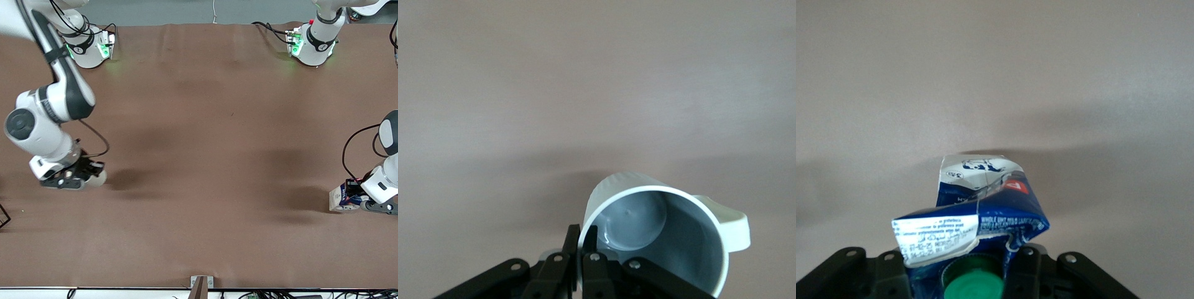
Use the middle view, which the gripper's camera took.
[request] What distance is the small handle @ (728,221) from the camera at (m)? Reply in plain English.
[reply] In this image, the depth of the small handle @ (728,221) is roughly 0.145 m.
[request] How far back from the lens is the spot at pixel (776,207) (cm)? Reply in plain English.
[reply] The range from the camera to the spot at pixel (776,207) is 32.1 cm.
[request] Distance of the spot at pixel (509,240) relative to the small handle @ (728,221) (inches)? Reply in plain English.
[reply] The Euclidean distance from the small handle @ (728,221) to the spot at pixel (509,240) measures 12.6 in.
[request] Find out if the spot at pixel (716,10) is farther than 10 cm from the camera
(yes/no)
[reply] yes
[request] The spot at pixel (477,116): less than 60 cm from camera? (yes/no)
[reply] yes
